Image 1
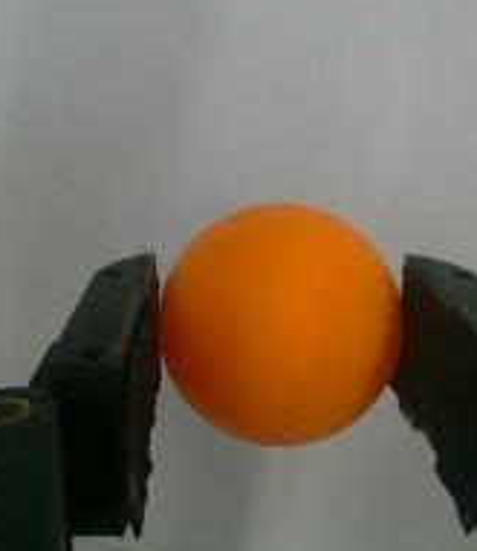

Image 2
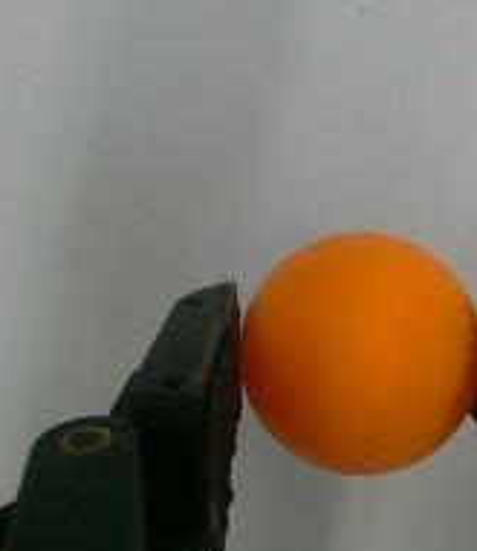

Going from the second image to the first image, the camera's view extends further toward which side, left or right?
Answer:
right
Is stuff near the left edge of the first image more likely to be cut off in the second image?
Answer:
no
